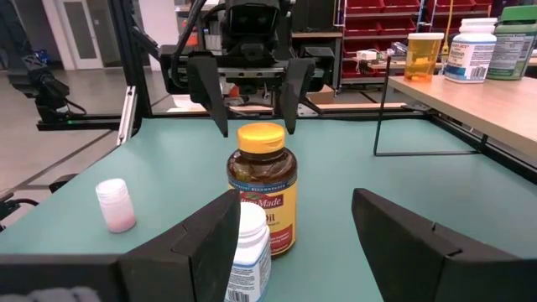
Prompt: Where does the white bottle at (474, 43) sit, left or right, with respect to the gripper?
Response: It's right for the white bottle at (474, 43).

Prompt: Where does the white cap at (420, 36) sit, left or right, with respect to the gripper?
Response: It's right for the white cap at (420, 36).

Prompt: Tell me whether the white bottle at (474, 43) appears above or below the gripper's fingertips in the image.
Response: The white bottle at (474, 43) appears above the gripper's fingertips in the image.

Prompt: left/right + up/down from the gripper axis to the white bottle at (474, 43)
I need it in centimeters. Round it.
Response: The alignment correction needed for the white bottle at (474, 43) in gripper coordinates is 25 cm right and 7 cm up.

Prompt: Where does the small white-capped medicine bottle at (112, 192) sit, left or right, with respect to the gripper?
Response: It's left for the small white-capped medicine bottle at (112, 192).

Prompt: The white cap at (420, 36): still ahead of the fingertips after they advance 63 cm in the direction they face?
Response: no

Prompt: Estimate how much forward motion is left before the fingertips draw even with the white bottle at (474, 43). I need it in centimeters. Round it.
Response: Something like 28 cm.

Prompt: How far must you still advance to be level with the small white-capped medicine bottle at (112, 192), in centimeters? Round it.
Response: It's 18 cm.

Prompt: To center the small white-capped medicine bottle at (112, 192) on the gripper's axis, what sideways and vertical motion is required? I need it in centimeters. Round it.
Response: To center the small white-capped medicine bottle at (112, 192) on the tool axis, the gripper moves 20 cm left and 10 cm down.

